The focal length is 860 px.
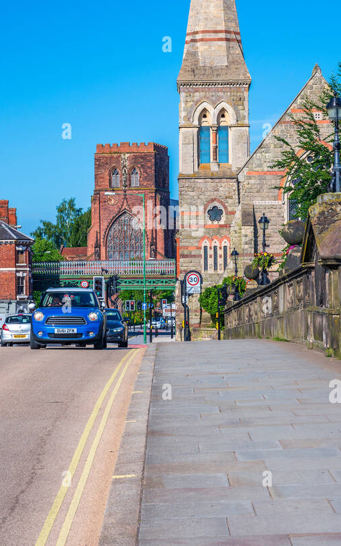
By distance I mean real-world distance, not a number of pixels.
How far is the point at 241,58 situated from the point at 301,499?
183 feet

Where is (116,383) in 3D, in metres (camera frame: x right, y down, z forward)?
(-0.82, 1.66, 12.98)

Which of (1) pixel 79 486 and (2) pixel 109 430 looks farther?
(2) pixel 109 430

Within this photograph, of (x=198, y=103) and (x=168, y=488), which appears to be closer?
(x=168, y=488)

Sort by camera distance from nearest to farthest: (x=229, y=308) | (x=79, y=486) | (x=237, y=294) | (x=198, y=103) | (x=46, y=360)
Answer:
(x=79, y=486) < (x=46, y=360) < (x=229, y=308) < (x=237, y=294) < (x=198, y=103)

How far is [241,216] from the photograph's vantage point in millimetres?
54154

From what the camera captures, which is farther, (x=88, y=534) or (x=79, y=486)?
(x=79, y=486)

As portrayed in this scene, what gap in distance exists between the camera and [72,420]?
969 cm

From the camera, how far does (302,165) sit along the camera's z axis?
2762 cm

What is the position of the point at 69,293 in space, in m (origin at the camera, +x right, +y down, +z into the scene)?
(-2.53, 0.50, 21.53)

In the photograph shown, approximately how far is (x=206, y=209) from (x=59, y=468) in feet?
165

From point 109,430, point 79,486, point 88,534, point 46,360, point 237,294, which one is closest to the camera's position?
point 88,534

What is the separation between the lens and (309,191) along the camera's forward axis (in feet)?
90.3

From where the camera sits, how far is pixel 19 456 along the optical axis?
776 centimetres

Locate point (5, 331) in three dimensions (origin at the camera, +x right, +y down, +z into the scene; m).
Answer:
(-5.76, 2.02, 30.02)

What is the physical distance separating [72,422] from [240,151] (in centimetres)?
4950

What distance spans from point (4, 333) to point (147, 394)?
65.5 ft

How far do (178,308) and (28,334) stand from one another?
28020 mm

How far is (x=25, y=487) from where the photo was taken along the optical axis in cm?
673

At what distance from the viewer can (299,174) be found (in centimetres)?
2797

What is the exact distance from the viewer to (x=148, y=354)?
1731 centimetres

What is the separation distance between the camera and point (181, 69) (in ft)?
191

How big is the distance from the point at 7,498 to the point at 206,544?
2.18 metres
